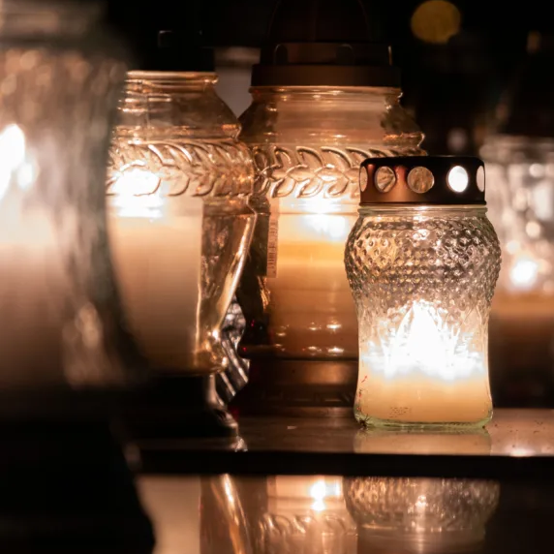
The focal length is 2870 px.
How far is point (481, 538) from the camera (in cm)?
118.0
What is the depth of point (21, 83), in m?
1.167
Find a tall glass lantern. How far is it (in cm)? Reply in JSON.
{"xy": [312, 185], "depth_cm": 144.5}
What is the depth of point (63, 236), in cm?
116.4
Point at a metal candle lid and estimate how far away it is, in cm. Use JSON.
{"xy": [422, 180], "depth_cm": 137.0}
